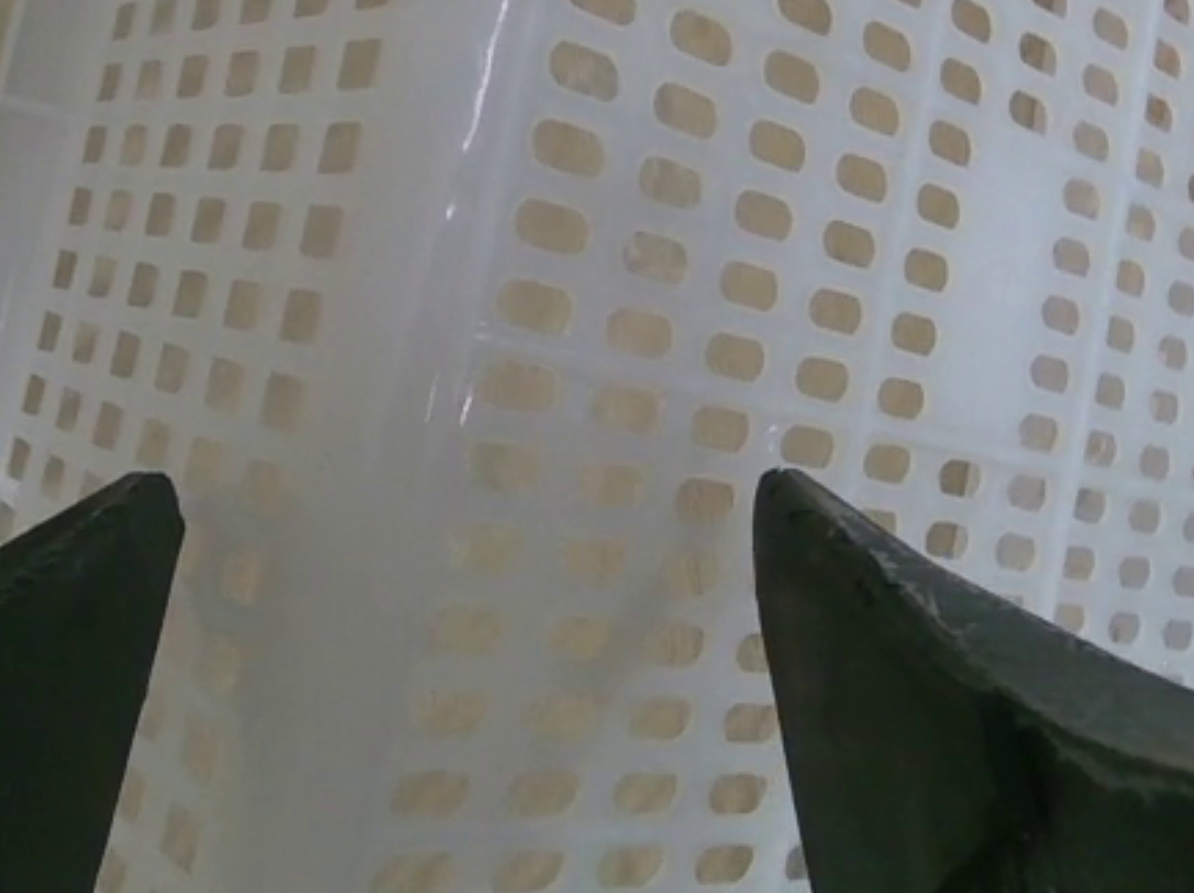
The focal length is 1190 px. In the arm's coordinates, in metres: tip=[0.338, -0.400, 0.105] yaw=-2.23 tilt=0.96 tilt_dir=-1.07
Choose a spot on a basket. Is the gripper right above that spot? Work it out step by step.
Basket: at (778, 95)
Where the gripper would land: (470, 491)
Offset right in the image ~ 0.036 m
Offset up in the image ~ 0.050 m
Image right, in the arm's axes = (cos(yaw), sin(yaw)) = (cos(-2.23), sin(-2.23)) = (-0.612, -0.790)
Image up, in the arm's axes = (-sin(yaw), cos(yaw)) = (0.790, -0.612)
Move = offset right * image right + offset up * image up = 0.036 * (-0.612, -0.790) + 0.050 * (0.790, -0.612) = (0.017, -0.059) m
New position = tip + move = (0.338, -0.400) + (0.017, -0.059) = (0.355, -0.459) m
Distance to move = sqrt(0.017**2 + (-0.059)**2) = 0.061 m
Lined up (within 0.02 m)? 0.061 >= 0.02, so no
